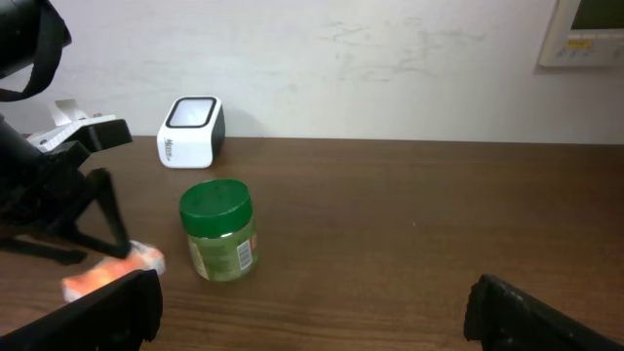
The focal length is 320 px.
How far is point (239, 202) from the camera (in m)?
0.289
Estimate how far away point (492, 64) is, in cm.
53.4
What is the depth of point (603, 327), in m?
0.268
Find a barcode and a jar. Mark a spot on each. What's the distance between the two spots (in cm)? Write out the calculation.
Barcode: pixel (244, 249), depth ≈ 30.4 cm
Jar: pixel (215, 203), depth ≈ 28.9 cm
Offset in the image plane ≈ 5.1 cm
Depth offset = 30.4 − 28.9 = 1.5 cm
Distance = √(offset in the image plane² + depth offset²) = √(5.1² + 1.5²) = 5.3 cm
